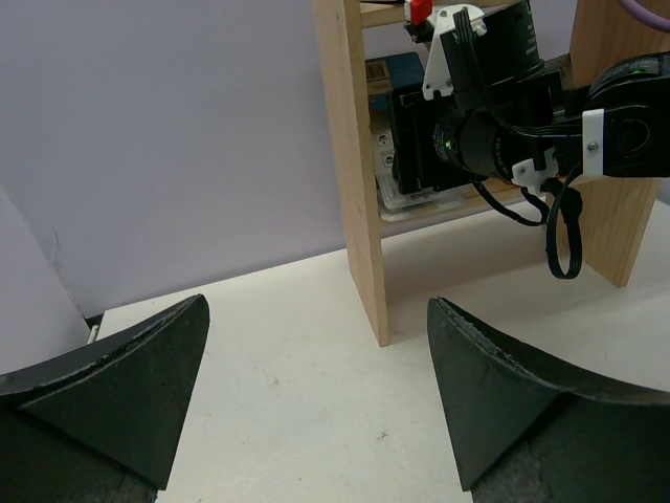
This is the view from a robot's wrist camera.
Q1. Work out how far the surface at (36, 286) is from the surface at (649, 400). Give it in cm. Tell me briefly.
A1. About 78.8 cm apart.

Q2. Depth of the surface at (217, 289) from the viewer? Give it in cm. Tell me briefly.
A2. 77.3 cm or so.

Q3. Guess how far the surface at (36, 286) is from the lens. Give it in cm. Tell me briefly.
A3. 65.0 cm, roughly.

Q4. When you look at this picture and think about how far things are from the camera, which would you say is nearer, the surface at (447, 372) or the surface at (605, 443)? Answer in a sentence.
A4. The surface at (605, 443) is nearer the lens.

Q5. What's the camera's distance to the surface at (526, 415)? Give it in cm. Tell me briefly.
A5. 7.3 cm.

